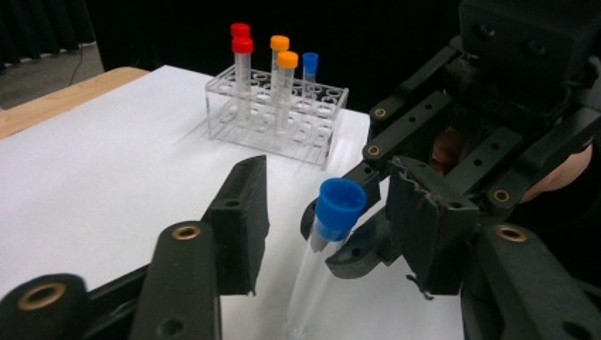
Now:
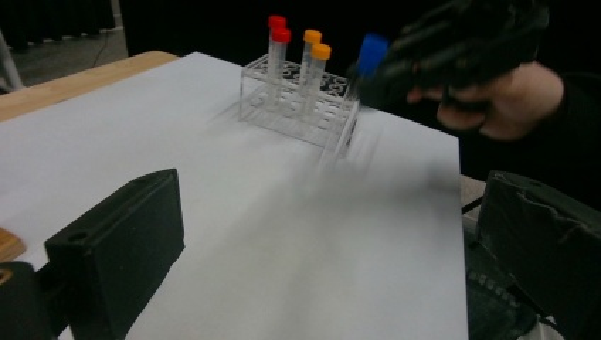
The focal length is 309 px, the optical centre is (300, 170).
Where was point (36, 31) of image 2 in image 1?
[12, 51]
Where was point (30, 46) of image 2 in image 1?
[7, 66]
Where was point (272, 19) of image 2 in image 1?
[235, 27]
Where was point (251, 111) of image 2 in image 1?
[221, 128]
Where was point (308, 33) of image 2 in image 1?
[274, 39]
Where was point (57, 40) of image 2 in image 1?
[35, 58]
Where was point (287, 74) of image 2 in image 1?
[256, 85]
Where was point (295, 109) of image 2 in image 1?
[268, 123]
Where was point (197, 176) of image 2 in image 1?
[163, 207]
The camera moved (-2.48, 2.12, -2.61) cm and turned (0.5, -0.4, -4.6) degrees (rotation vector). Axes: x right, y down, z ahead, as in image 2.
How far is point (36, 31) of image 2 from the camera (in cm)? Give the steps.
Match in image 1: (12, 51)
Lens distortion: small
Corrected for the turn = (12, 51) rotated by (-0.5, 0.4, 4.6) degrees = (27, 32)
Disparity in x = 27 − 36 = -9 px, too small to triangulate
Estimated depth ≈ 184.6 cm
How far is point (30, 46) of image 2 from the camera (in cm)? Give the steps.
Match in image 1: (7, 66)
Lens distortion: small
Corrected for the turn = (7, 66) rotated by (-0.5, 0.4, 4.6) degrees = (21, 47)
Disparity in x = 21 − 30 = -9 px, too small to triangulate
Estimated depth ≈ 187.2 cm
